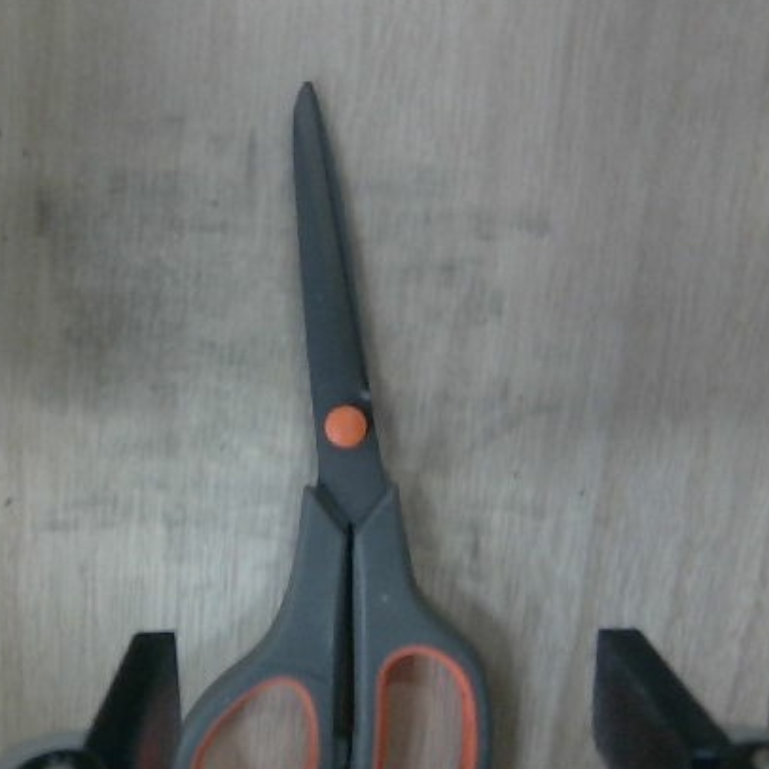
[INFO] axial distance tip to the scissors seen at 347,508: 5 cm
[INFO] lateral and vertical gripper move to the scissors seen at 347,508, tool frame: left: 1 cm; up: 3 cm
